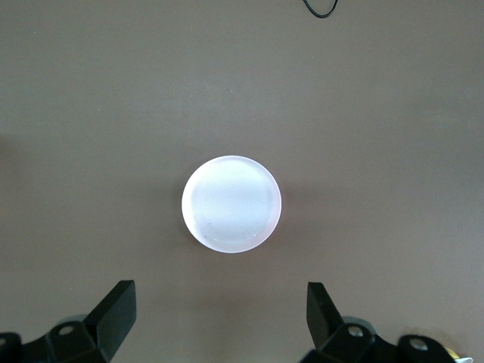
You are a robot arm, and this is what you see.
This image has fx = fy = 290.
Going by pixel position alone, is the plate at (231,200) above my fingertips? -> Yes.
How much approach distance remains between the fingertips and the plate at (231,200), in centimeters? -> In the pointing direction, the distance still to close between the jaws and the plate at (231,200) is 39.7 cm.
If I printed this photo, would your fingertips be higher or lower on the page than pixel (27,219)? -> The fingertips are lower in the photo.
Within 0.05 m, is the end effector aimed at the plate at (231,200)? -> yes
